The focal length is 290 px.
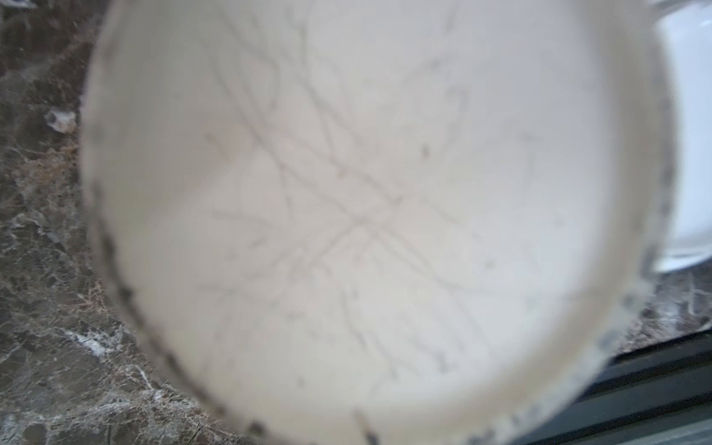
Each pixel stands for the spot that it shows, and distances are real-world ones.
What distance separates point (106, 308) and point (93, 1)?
0.166m

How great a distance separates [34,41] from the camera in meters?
0.141

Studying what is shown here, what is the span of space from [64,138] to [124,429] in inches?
7.13

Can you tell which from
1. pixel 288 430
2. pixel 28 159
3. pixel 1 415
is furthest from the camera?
pixel 1 415

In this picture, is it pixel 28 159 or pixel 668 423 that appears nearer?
pixel 28 159

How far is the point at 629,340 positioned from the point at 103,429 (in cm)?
35.9

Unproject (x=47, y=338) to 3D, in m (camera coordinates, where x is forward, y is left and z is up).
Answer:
(0.169, 0.199, -0.070)

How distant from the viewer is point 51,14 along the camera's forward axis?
140mm

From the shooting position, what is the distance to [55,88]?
146 mm

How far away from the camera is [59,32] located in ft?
0.464

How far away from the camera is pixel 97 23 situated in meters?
0.143

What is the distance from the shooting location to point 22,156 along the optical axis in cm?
14.9

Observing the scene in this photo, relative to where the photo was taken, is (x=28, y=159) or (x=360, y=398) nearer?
(x=360, y=398)

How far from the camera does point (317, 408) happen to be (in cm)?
7.1

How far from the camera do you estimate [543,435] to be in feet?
0.698

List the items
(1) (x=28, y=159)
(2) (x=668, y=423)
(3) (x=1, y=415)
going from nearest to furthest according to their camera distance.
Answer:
1. (1) (x=28, y=159)
2. (3) (x=1, y=415)
3. (2) (x=668, y=423)

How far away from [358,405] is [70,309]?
0.207 meters

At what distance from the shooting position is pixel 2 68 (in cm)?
14.1

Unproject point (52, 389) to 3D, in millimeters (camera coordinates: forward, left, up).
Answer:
(175, 202, -103)

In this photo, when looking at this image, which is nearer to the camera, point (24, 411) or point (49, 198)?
point (49, 198)

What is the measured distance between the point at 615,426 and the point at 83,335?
362mm

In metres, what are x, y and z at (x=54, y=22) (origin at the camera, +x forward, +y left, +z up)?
(0.140, 0.164, 0.102)
